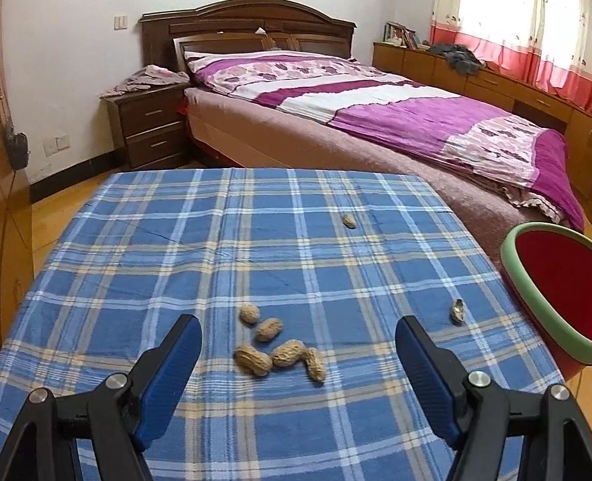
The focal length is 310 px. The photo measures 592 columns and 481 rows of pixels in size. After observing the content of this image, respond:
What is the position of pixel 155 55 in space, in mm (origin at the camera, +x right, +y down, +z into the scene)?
(-908, -1184, 1544)

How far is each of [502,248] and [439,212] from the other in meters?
0.121

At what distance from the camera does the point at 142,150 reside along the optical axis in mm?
1535

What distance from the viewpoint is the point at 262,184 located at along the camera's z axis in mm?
458

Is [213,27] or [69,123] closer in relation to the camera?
[69,123]

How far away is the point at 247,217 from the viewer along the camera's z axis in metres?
0.385

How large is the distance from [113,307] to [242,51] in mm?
2172

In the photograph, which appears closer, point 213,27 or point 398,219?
point 398,219

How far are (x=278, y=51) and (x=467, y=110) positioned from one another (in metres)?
1.454

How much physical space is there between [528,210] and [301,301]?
2.316 feet

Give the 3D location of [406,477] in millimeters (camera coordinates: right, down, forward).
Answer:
(75, 165, 153)

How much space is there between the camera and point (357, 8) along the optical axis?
250.2cm

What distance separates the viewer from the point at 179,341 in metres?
0.095

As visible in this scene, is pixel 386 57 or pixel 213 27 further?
pixel 386 57

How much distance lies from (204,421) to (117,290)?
0.167 metres

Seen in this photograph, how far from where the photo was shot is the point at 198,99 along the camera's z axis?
1.489m

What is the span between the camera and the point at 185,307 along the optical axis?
10.47 inches

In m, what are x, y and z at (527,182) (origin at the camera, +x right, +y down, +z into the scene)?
(0.618, -0.155, 0.632)

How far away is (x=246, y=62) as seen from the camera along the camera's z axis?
170.2cm

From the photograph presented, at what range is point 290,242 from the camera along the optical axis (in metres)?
0.353

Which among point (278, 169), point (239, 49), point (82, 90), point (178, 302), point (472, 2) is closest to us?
point (178, 302)

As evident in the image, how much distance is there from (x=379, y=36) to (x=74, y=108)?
3.274 m

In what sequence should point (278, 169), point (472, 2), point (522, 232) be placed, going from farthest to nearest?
point (472, 2)
point (278, 169)
point (522, 232)
